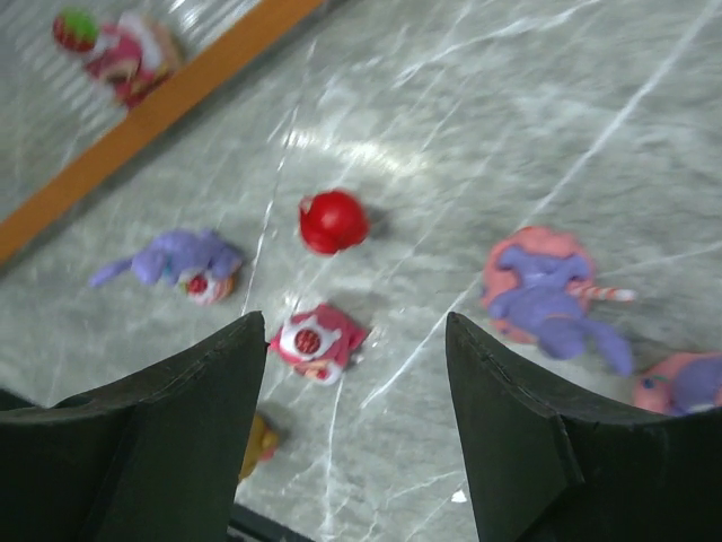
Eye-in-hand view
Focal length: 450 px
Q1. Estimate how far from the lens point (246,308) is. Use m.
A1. 0.301 m

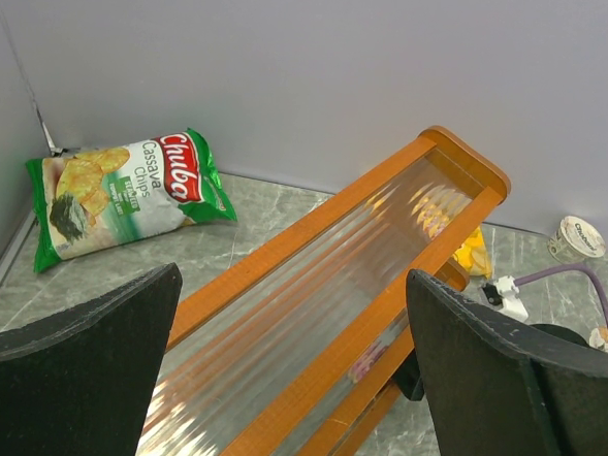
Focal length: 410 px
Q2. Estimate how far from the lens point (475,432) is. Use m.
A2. 0.086 m

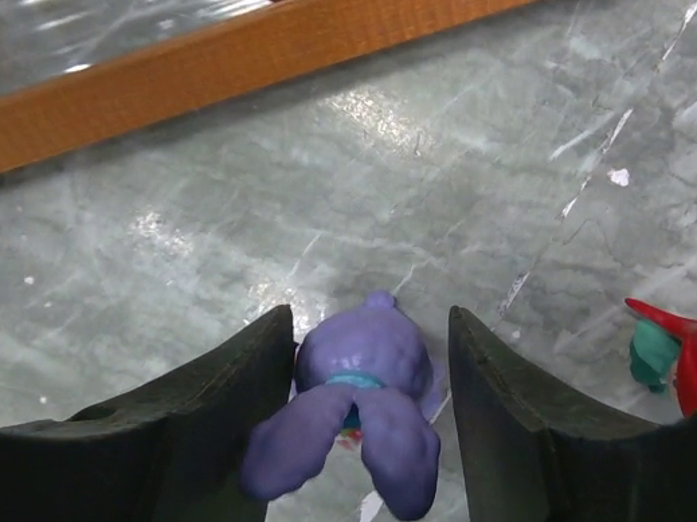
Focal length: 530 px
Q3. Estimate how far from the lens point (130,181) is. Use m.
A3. 0.190 m

